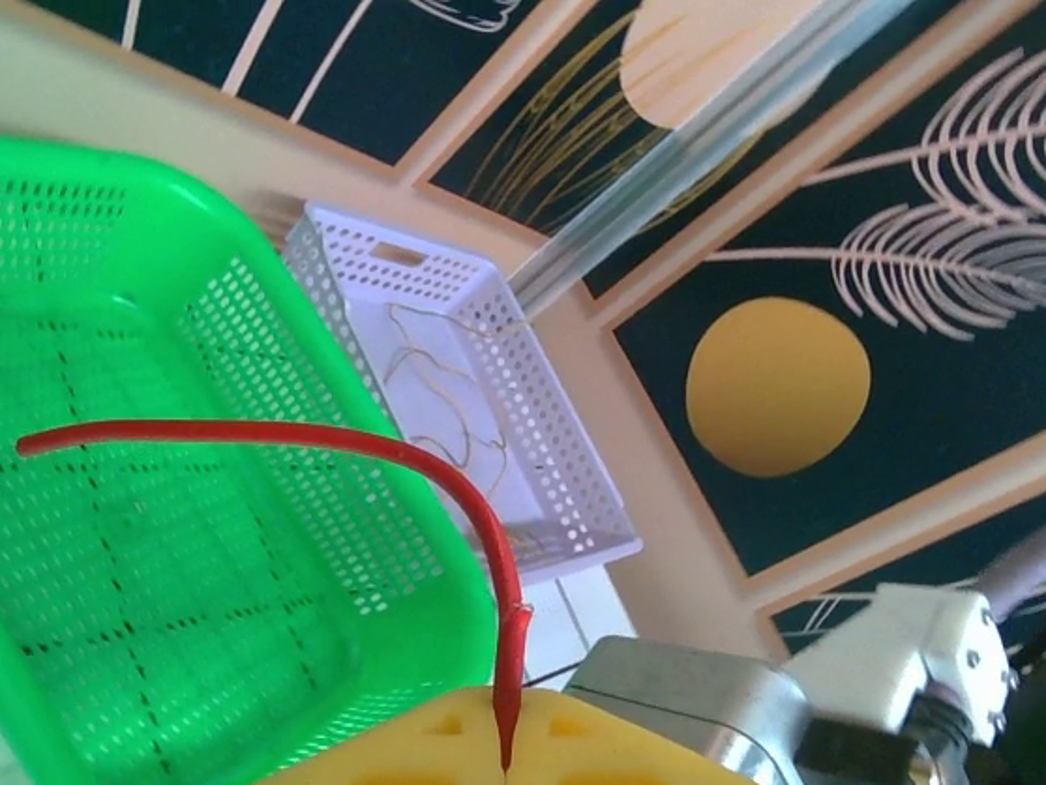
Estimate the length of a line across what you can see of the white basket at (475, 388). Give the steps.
Actual size ≈ 34.6 cm
Opposite edges: (360, 219), (592, 564)
Size in the image = √((592 - 360)² + (564 - 219)²) = 416 px
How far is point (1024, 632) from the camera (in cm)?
60.5
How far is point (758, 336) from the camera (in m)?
0.744
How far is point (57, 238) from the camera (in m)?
0.431
